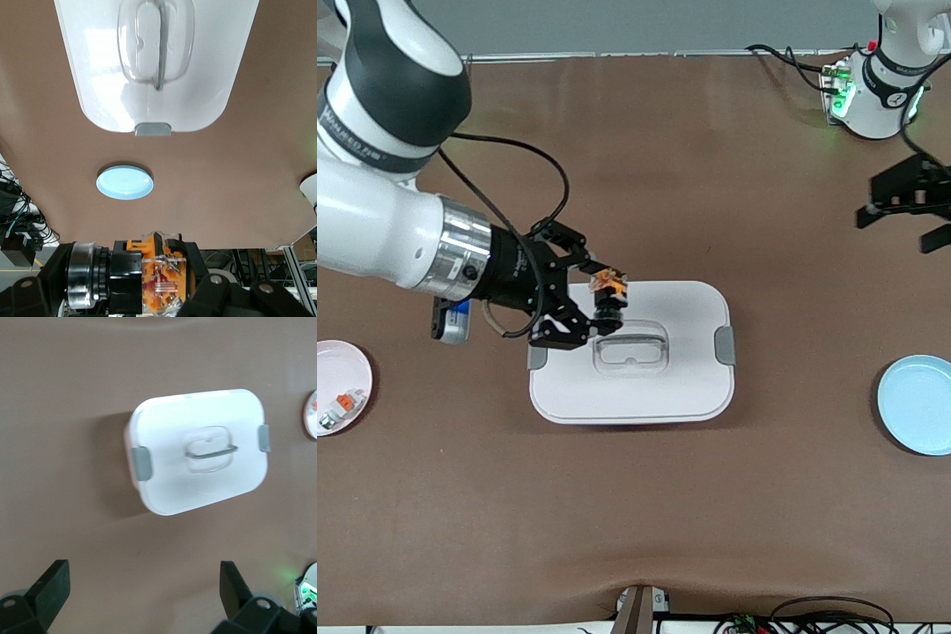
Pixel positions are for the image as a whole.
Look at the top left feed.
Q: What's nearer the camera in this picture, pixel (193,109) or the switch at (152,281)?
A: the switch at (152,281)
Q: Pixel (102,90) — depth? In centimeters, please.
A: approx. 38.6 centimeters
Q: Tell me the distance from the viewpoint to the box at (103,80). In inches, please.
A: approx. 14.7 inches
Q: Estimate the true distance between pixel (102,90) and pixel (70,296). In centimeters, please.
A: approx. 31.6 centimeters
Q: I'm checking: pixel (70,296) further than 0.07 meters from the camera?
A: yep
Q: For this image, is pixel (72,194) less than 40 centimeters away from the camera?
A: nope
